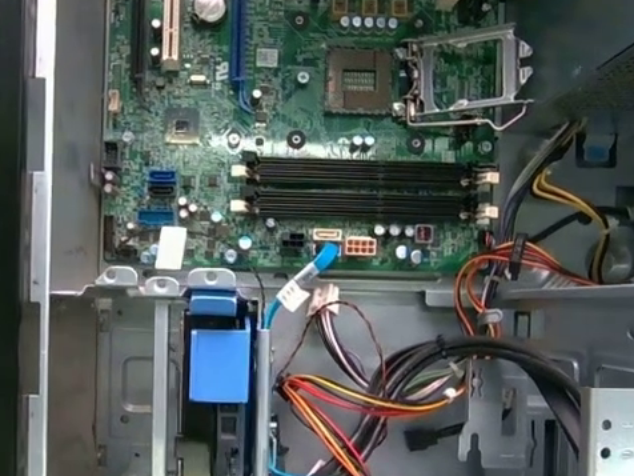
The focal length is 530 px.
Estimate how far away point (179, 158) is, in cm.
32.7
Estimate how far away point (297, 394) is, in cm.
29.2
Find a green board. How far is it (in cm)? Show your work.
Position in the image: (295, 32)
Edge pixels: (107, 117), (489, 131)
Size in the image = √((489 - 107)² + (131 - 117)²) = 382 px
Actual size ≈ 23.8 cm
Depth = focal length × actual size / size in the image = 530 × 23.8 / 382 = 33.0 cm
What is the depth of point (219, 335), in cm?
18.9
